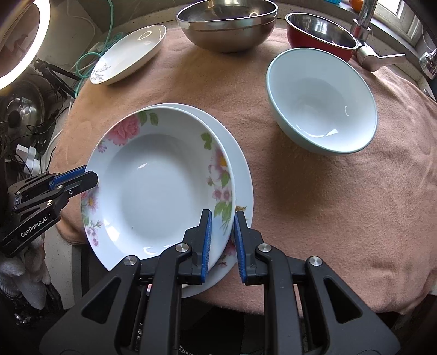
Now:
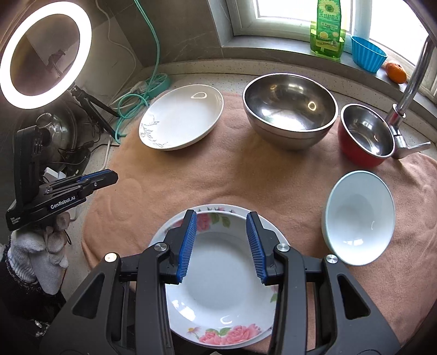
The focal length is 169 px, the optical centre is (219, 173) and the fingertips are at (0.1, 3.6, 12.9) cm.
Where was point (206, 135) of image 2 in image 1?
[148, 60]
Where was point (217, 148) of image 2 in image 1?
[159, 68]
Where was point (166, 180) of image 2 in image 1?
[111, 109]
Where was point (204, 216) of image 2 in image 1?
[133, 118]
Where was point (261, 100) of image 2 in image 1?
[200, 18]
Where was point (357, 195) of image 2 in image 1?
[319, 81]
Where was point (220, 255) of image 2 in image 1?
[155, 165]
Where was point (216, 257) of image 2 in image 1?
[151, 169]
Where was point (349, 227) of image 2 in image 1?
[316, 121]
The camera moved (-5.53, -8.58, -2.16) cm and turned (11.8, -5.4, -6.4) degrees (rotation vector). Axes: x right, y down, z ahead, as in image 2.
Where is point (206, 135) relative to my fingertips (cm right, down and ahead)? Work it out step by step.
Same point in image 1: (148, 60)
Lens distortion: too large to triangulate
Depth by eye ≈ 27.4 cm
Right of the camera ≈ -2.3 cm
Down from the camera ≈ -6.3 cm
From the fingertips = (right, down, depth) − fingertips = (-2.3, -6.3, 27.4) − (0.1, 3.6, 12.9) = (-2.4, -9.9, 14.5) cm
Would closing now pinch that exact spot? no
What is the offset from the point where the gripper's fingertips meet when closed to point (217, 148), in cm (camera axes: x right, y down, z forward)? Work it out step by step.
Same point in image 1: (159, 68)
Lens distortion: too large to triangulate
Depth by eye ≈ 28.3 cm
Right of the camera = (x − centre x) × depth / focal length = (217 − 219) × 28.3 / 169 = -0.3 cm
Down from the camera = (y − centre y) × depth / focal length = (148 − 173) × 28.3 / 169 = -4.2 cm
From the fingertips = (right, down, depth) − fingertips = (-0.3, -4.2, 28.3) − (0.1, 3.6, 12.9) = (-0.4, -7.8, 15.4) cm
Would closing now pinch that exact spot? no
